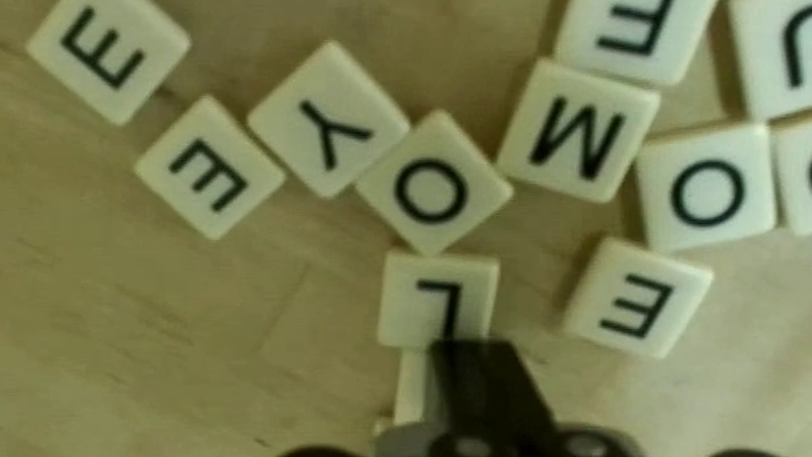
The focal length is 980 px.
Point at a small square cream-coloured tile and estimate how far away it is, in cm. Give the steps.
Pixel: (640, 288)
Edge pixels: (579, 281), (690, 318)
Size in the image = √((690 − 579)² + (318 − 281)²) = 117 px
True size ≈ 1.9 cm
Depth = focal length × true size ÷ size in the image = 980 × 1.9 ÷ 117 = 15.9 cm
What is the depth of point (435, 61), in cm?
14.7
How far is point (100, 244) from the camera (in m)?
0.174
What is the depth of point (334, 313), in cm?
17.5
